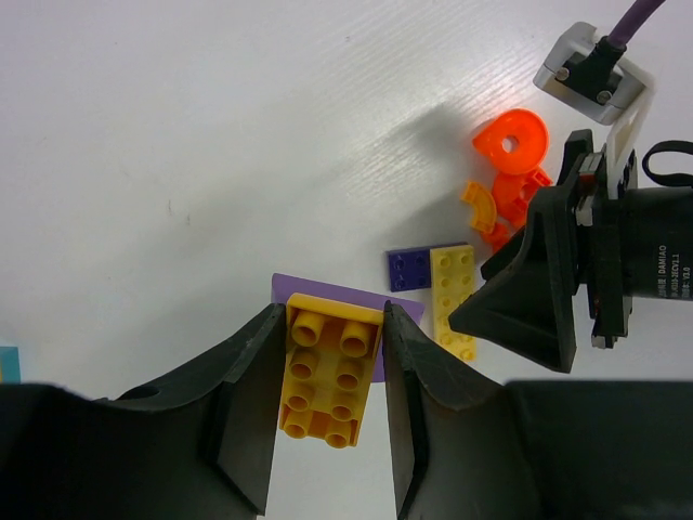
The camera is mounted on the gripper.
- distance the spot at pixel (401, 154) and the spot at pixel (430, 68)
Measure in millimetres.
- 65 mm
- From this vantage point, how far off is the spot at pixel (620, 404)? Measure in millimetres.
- 33 mm
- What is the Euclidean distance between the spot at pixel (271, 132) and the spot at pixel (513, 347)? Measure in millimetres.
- 221 mm
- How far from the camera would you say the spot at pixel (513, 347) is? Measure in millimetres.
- 251 mm
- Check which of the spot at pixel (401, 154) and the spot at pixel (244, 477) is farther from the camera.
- The spot at pixel (401, 154)
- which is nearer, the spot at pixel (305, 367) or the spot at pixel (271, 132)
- The spot at pixel (305, 367)
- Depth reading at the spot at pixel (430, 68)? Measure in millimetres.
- 309 mm
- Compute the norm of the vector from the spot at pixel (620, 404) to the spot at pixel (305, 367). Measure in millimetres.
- 122 mm
